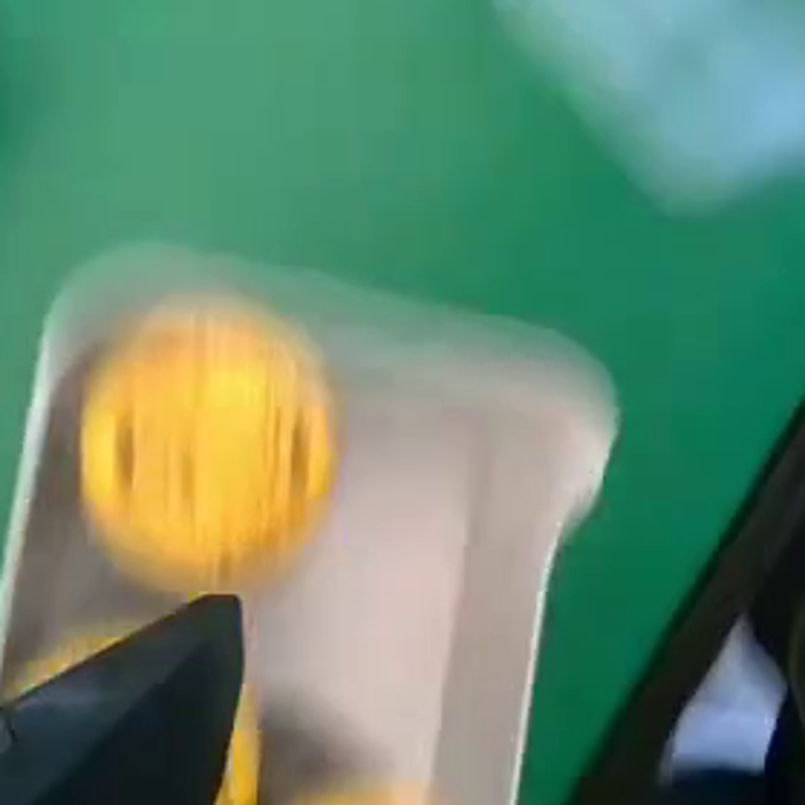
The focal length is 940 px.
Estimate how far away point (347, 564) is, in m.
0.30
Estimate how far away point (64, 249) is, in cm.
27.5
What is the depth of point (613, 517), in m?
0.32
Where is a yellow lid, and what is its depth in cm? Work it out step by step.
Pixel: (206, 416)
Edge pixels: (82, 445), (333, 445)
Size in the image = 333 − 82 = 251 px
Real size ≈ 4.6 cm
Distance from the camera = focal length × real size / size in the image = 940 × 4.6 / 251 = 17.2 cm
